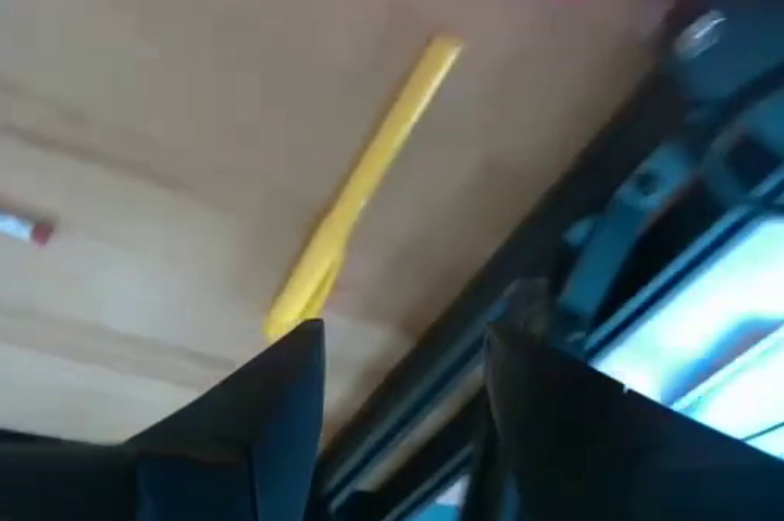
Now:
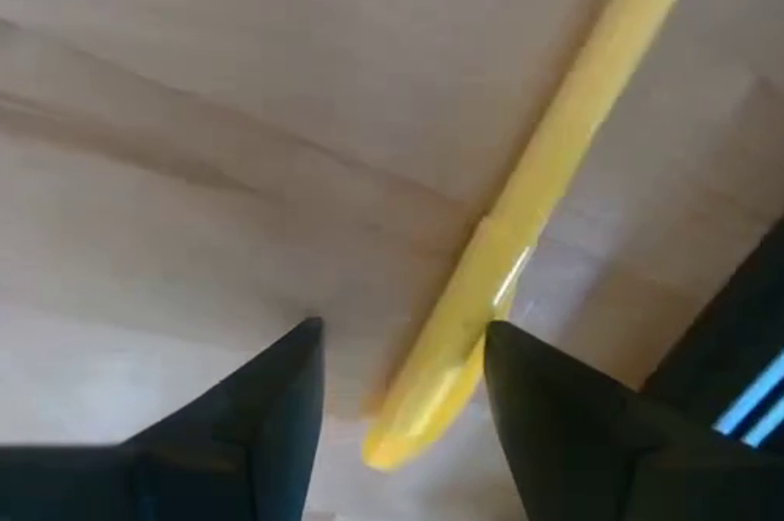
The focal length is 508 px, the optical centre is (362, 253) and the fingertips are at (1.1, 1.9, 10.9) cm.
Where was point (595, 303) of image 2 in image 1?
[397, 266]
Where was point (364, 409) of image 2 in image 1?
[263, 313]
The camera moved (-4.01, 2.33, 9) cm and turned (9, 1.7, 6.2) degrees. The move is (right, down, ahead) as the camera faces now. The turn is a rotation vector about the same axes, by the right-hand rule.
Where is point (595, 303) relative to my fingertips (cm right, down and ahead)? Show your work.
Match in image 1: (397, 266)
Lens distortion: small
Corrected for the turn = (397, 266) rotated by (-9, -1.7, -6.2) degrees = (388, 343)
Disparity in x = 388 - 595 = -207 px
Pixels from centre = 388 - 362 = 26 px
Depth = (focal length × move right - pixels from centre × move ahead) / disparity = (508 × (-4.01) - 26 × 9) / (-207) = (-2037.08 - 234) / (-207) = -2271.08 / (-207) = 11.0 cm
Right of the camera = (x - centre x) × depth / focal length = (595 - 362) × 11.0 / 508 = 5.0 cm
Down from the camera = (y - centre y) × depth / focal length = (303 - 253) × 11.0 / 508 = 1.1 cm
Offset = (right, down, depth) - fingertips = (5.0, 1.1, 11.0) - (1.1, 1.9, 10.9) = (3.9, -0.8, 0.1) cm
Between the fingers? maybe
